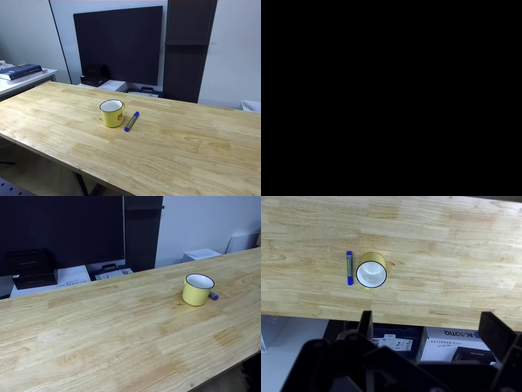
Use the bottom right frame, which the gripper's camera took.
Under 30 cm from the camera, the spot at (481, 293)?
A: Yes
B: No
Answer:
B
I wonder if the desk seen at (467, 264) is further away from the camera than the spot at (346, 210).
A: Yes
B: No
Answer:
A
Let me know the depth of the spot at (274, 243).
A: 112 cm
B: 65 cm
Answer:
B
